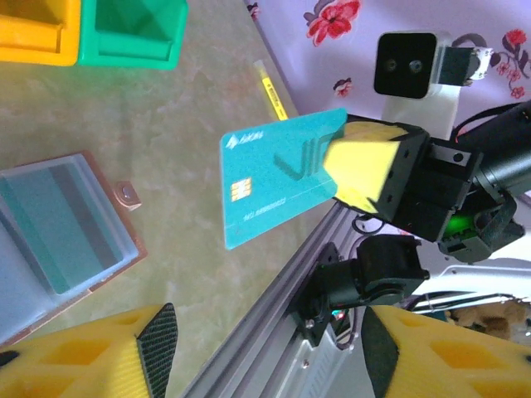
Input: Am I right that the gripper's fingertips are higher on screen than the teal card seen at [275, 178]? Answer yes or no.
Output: no
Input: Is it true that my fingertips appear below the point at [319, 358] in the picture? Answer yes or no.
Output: no
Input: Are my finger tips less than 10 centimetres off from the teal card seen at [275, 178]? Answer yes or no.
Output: yes
